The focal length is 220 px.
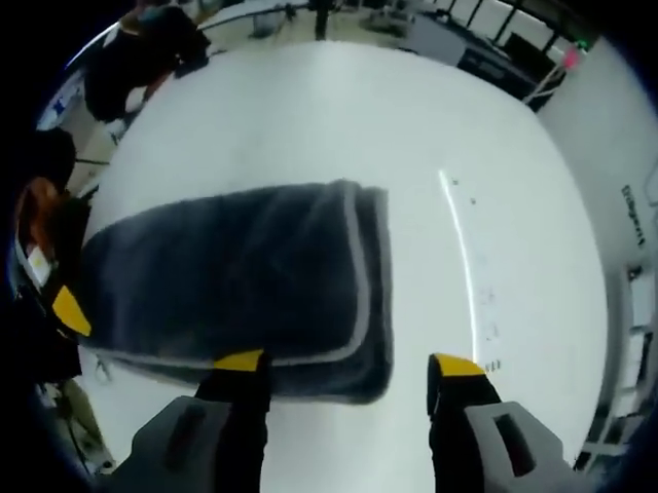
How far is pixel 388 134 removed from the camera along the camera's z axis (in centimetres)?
24.8

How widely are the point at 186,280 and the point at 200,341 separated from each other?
0.164 ft

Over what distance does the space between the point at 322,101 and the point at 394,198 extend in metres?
0.19

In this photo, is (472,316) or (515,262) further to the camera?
(515,262)

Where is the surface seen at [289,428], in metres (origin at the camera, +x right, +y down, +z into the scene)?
(-0.047, 0.153, 0.146)

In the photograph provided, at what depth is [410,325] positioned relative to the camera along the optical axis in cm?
18.5

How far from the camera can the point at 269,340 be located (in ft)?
0.47

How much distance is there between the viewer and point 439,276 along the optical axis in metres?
0.20

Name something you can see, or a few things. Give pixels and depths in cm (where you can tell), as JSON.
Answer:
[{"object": "white table", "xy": [339, 123], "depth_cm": 24.2}, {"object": "folded dark grey towel", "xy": [236, 282]}]

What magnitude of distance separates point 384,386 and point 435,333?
0.07m

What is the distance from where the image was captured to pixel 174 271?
144 millimetres

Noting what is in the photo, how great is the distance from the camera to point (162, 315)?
13.2 centimetres

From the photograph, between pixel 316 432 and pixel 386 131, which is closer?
pixel 316 432

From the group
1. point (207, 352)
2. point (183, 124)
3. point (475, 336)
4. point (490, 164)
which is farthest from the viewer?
point (490, 164)

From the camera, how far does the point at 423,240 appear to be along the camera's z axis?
8.26 inches

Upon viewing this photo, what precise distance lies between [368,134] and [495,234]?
0.675ft

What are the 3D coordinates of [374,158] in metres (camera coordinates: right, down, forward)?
(0.038, -0.113, 0.232)

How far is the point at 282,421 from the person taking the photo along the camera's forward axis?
147 mm
